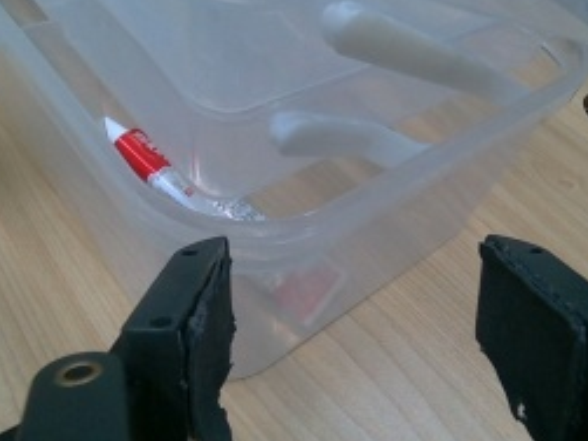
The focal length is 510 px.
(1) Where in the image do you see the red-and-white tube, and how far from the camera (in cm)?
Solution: [151, 163], 23.0 cm
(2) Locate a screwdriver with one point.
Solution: There isn't a screwdriver in this view.
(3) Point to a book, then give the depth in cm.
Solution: I don't see the book anywhere in the frame.
